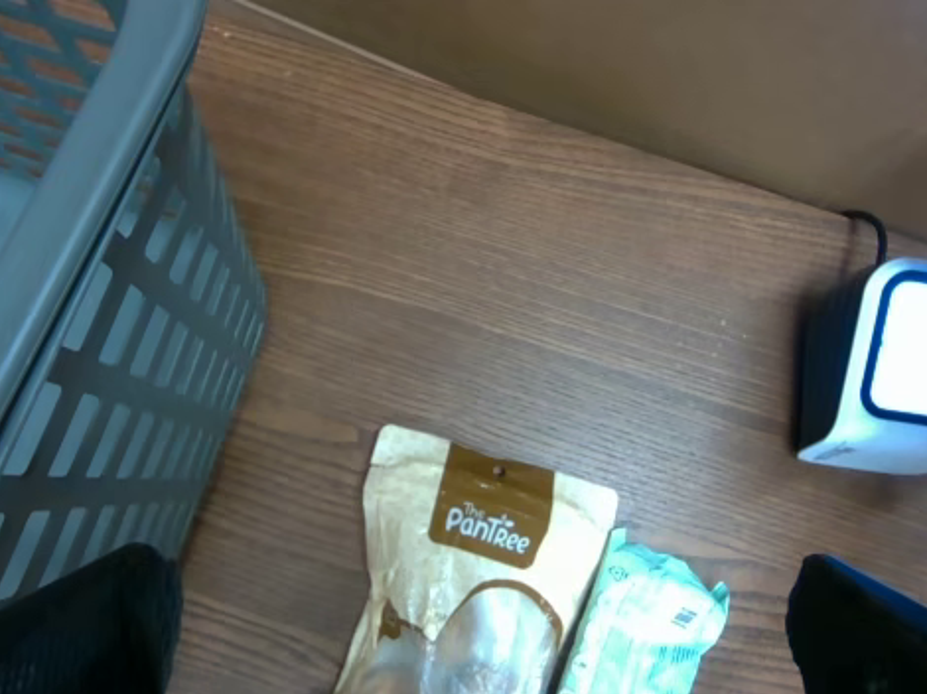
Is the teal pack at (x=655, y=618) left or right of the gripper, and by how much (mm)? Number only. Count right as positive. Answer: +103
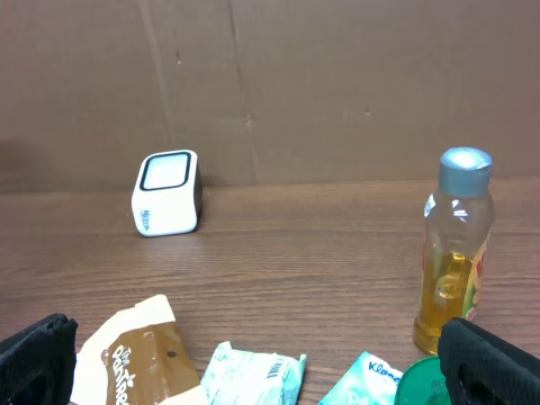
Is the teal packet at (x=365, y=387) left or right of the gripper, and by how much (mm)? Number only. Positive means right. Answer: +67
